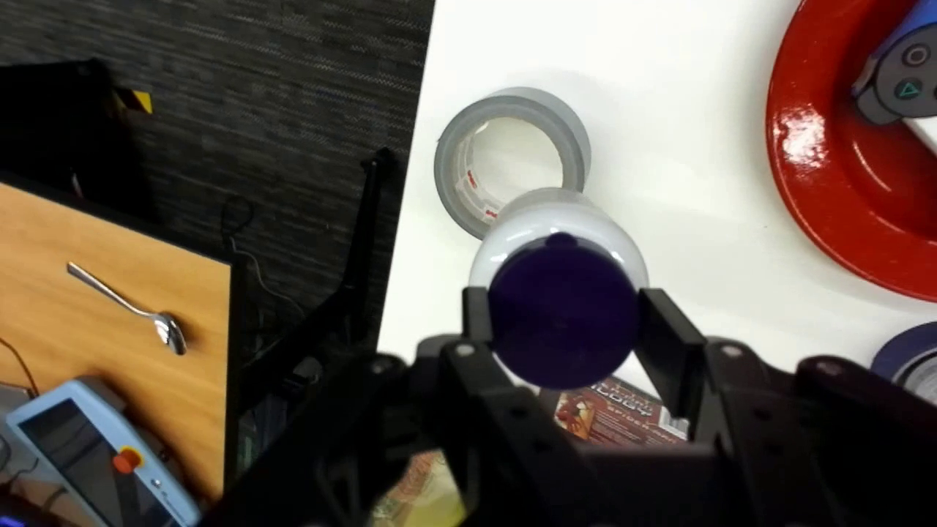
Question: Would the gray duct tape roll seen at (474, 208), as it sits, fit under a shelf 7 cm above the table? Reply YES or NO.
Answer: YES

